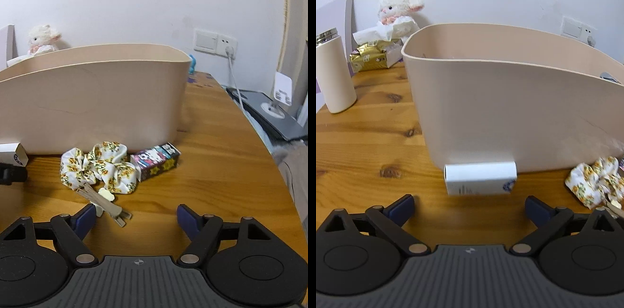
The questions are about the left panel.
Question: What's the small colourful carton seen at (155, 161)'s width?
Answer: 3.0 centimeters

Question: how far apart the beige hair clip seen at (104, 204) and the floral scrunchie seen at (98, 169)
Answer: 3.6 centimeters

